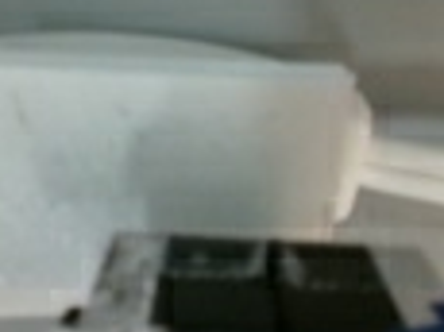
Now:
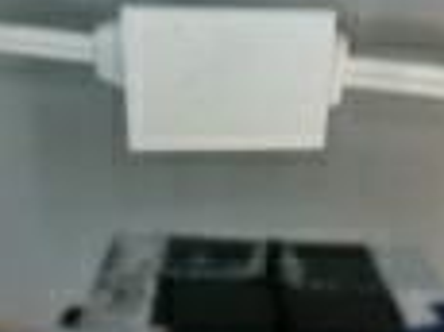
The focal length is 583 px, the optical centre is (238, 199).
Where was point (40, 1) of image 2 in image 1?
out of view
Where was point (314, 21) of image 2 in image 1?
[306, 96]
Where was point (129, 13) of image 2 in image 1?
out of view
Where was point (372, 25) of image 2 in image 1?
[411, 70]
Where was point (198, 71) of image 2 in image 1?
[68, 178]
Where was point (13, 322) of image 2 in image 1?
out of view
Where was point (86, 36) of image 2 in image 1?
out of view
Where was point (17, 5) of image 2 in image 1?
out of view
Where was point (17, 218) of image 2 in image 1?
out of view
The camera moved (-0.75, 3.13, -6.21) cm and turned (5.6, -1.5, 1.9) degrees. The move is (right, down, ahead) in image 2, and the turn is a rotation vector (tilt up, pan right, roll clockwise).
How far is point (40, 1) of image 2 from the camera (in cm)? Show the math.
Same point in image 1: out of view, so can't triangulate
Depth: about 14.4 cm
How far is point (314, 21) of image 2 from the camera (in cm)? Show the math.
Same point in image 1: (306, 96)
Lens distortion: small
With the camera's turn undone = (306, 96) rotated by (-5.6, 1.5, -1.9) degrees = (318, 151)
Shift in y = 151 - 21 = 130 px
Pixels from centre = 151 - 199 = -48 px
Depth = (focal length * move down - pixels from centre * move ahead) / shift = (583 * 3.13 - (-48) * (-6.21)) / 130 = (1824.79 - 298.08) / 130 = 1526.71 / 130 = 11.7 cm
